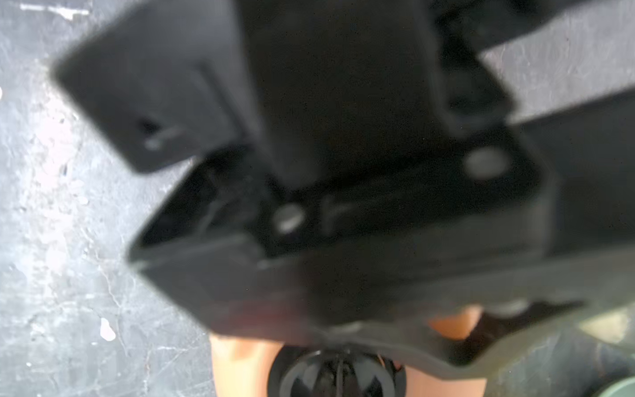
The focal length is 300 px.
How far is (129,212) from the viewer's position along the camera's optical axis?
159 millimetres

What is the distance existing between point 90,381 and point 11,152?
0.113 metres

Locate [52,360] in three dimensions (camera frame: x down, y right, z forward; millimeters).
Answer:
(77, -134, 156)

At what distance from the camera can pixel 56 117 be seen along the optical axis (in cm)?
14.9

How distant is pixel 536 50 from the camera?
0.212 metres

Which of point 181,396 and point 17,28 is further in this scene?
point 181,396

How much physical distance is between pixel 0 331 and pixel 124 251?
0.064 metres

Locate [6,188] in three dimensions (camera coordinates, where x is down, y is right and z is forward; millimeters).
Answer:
(-4, -144, 147)

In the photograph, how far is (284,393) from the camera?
90 millimetres

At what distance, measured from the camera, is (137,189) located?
15.9 cm

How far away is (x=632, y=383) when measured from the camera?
232 millimetres

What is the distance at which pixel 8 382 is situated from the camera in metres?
0.152

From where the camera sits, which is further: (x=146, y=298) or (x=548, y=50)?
(x=548, y=50)

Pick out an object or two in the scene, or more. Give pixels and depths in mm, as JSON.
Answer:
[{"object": "black plug", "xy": [285, 391], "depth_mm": 90}]

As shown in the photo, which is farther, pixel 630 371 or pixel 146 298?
pixel 630 371

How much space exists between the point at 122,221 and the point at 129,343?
62mm

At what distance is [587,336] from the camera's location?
24.9 centimetres

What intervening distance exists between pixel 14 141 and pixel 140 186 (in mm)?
54
